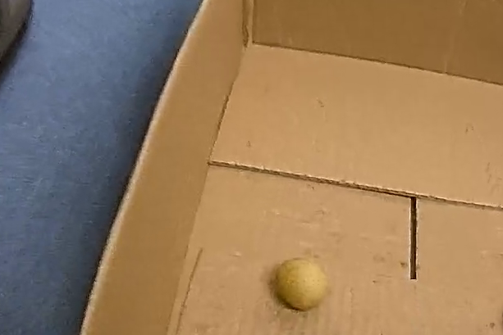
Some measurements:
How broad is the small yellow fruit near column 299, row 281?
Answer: 2.9 cm
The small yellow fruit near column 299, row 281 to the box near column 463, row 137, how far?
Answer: 18.1 cm
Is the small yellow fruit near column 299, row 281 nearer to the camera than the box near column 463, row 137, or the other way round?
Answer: the small yellow fruit
